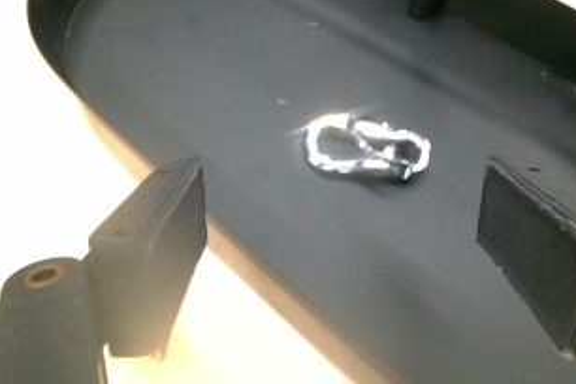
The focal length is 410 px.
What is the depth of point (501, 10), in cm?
18.3
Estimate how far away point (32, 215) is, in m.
0.154
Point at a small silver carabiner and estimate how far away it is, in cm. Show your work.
Pixel: (396, 151)
Edge pixels: (305, 140), (429, 151)
Size in pixels = sqrt((429 - 305)^2 + (151 - 140)^2) = 124 px
Actual size ≈ 5.0 cm
Distance = focal length * actual size / size in pixels = 410 * 5.0 / 124 = 16.5 cm
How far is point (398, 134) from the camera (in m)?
0.166
